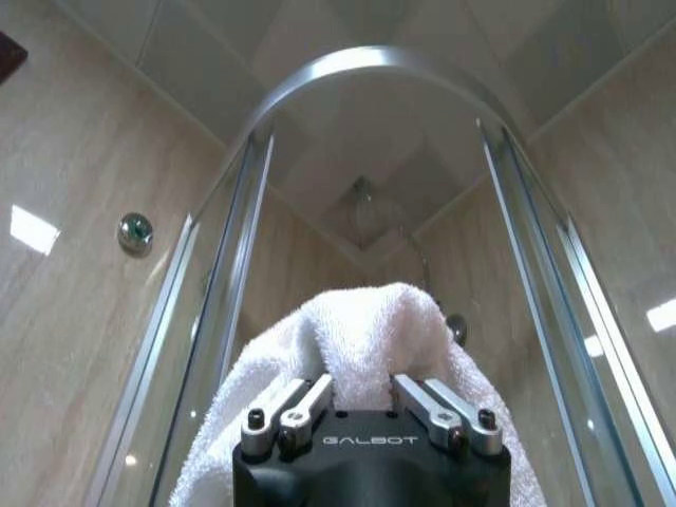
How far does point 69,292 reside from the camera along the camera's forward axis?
0.846m

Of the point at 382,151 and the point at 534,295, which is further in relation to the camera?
the point at 382,151

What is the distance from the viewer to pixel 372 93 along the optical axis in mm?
1189

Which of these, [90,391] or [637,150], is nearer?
[90,391]

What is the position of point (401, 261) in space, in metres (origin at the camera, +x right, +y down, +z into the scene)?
(0.288, 0.012, 1.579)

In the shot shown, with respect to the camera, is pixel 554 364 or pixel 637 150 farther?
pixel 637 150

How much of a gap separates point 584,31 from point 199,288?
1.331 metres

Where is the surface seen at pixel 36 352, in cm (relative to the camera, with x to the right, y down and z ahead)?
(-67.7, 15.9, 76.2)

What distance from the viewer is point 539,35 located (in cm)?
107.8

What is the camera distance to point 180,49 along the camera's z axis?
1149mm

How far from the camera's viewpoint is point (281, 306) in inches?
50.78

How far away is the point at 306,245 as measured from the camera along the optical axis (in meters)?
1.523

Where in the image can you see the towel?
(364, 329)

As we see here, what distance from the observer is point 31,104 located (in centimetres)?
94.8

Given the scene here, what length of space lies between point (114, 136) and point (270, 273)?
0.606 metres

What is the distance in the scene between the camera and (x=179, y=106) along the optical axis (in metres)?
1.267

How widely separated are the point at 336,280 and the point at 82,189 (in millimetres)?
959

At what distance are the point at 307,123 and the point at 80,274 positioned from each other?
0.787 metres
